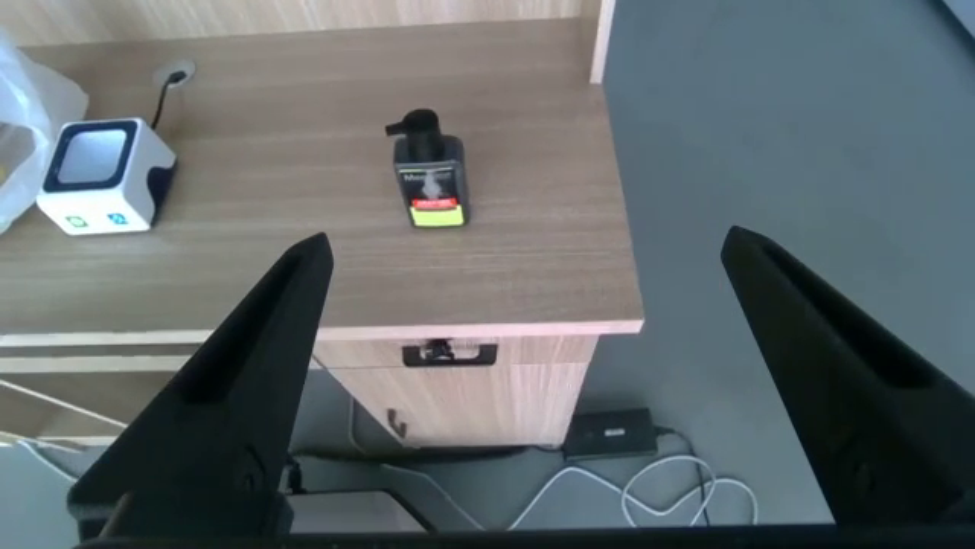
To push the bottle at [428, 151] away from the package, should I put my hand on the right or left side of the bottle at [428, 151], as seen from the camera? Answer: Left
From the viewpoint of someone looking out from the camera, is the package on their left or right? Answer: Left
